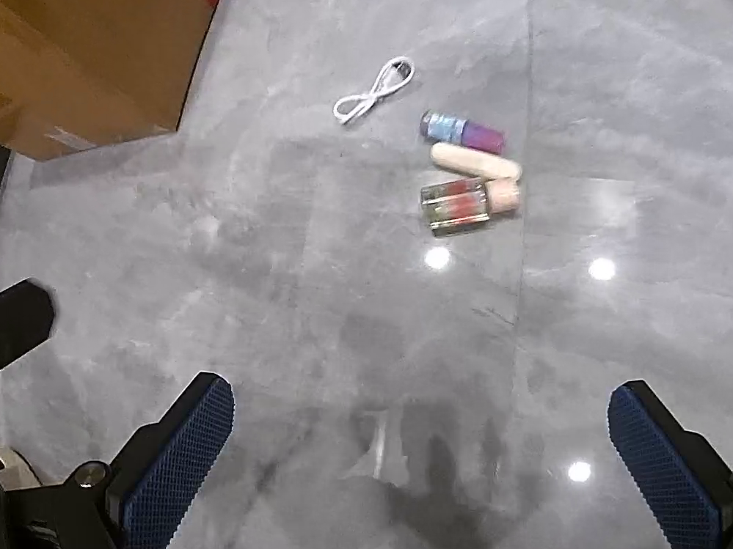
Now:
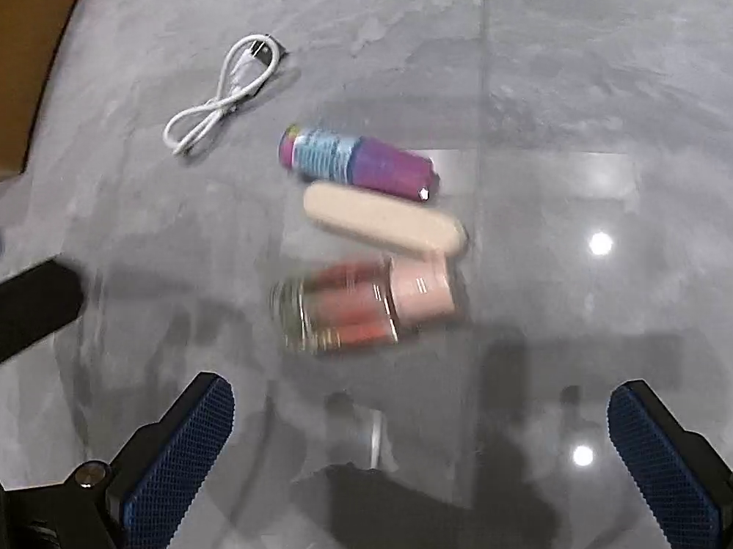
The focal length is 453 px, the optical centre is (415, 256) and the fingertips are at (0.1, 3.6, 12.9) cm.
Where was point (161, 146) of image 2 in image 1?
[326, 118]
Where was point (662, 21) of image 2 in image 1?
[632, 65]
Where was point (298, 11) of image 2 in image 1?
[416, 46]
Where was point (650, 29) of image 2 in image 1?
[624, 69]
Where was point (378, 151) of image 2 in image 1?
[477, 127]
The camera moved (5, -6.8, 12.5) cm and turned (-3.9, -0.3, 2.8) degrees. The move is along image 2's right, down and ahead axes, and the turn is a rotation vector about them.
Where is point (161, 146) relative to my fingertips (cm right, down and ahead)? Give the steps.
Same point in image 1: (326, 118)
Lens distortion: too large to triangulate
Depth by eye ≈ 16.6 cm
Right of the camera ≈ -10.8 cm
Down from the camera ≈ -4.7 cm
From the fingertips = (right, down, depth) - fingertips = (-10.8, -4.7, 16.6) - (0.1, 3.6, 12.9) = (-10.9, -8.3, 3.7) cm
Is that point where the fingertips would close? no
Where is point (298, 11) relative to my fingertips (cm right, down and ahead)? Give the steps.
Same point in image 1: (416, 46)
Lens distortion: too large to triangulate
Depth by eye ≈ 18.8 cm
Right of the camera ≈ -5.6 cm
Down from the camera ≈ -11.7 cm
From the fingertips = (right, down, depth) - fingertips = (-5.6, -11.7, 18.8) - (0.1, 3.6, 12.9) = (-5.7, -15.3, 5.9) cm
Is that point where the fingertips would close? no
